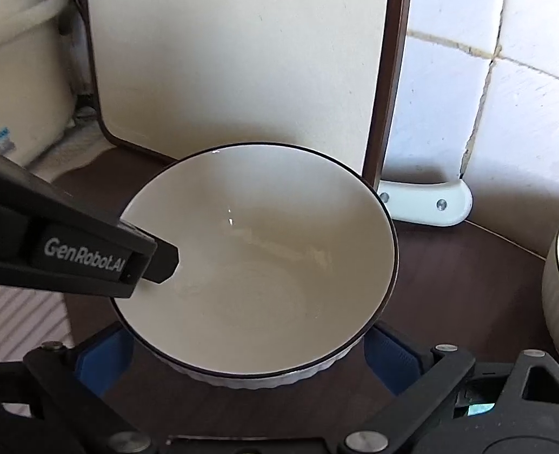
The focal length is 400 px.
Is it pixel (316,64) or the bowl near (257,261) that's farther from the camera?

pixel (316,64)

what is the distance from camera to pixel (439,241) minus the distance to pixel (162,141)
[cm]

-6.3

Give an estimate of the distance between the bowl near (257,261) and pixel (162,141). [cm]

19.8

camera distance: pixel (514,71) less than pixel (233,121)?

Yes

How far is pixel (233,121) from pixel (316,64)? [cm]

7.9

